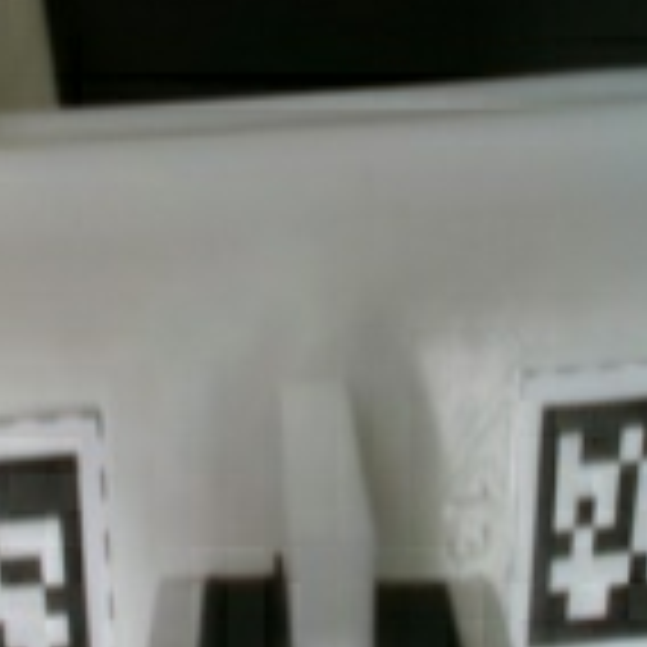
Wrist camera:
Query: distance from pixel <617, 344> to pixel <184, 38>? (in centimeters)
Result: 7.8cm.
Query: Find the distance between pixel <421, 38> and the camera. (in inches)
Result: 5.4in.
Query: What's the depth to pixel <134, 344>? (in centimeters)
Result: 10.4cm.
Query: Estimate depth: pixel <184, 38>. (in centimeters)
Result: 12.9cm.
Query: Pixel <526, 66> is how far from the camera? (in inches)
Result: 5.6in.
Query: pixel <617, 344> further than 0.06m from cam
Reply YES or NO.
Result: YES.
